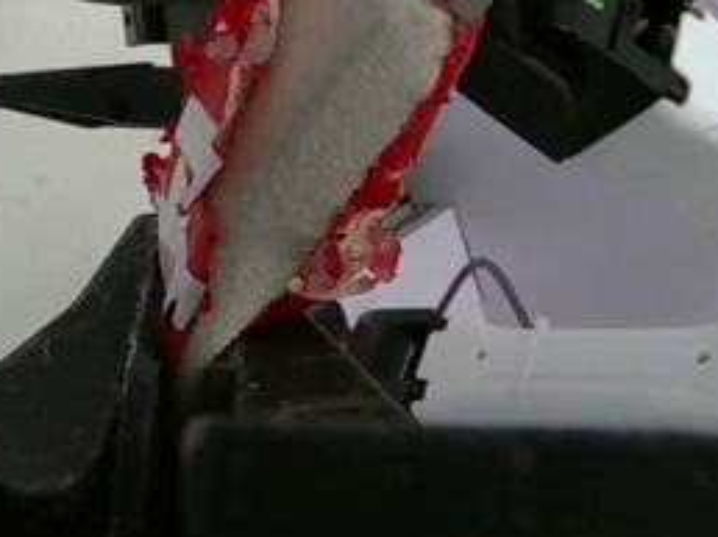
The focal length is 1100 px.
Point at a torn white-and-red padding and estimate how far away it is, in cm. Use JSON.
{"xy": [321, 70], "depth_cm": 8.7}
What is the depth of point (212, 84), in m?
0.092
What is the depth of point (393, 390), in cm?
60.8
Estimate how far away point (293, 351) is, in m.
0.096
